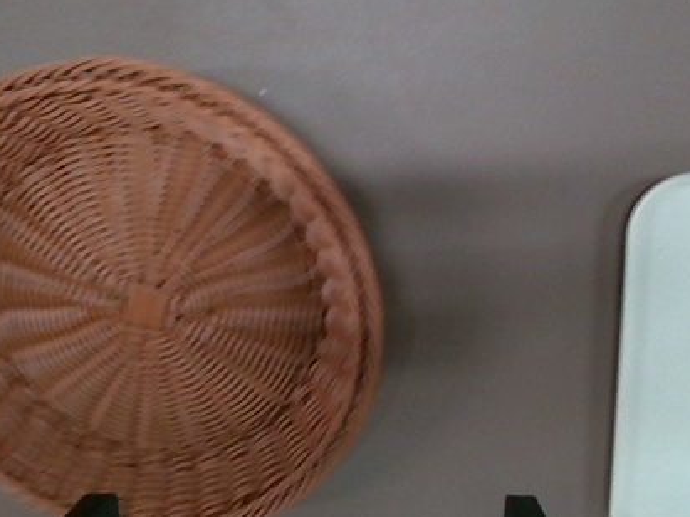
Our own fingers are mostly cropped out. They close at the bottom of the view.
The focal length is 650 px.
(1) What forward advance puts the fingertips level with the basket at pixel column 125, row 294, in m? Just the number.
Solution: 0.252
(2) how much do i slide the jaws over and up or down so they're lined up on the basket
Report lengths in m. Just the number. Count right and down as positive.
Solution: [-0.138, -0.011]
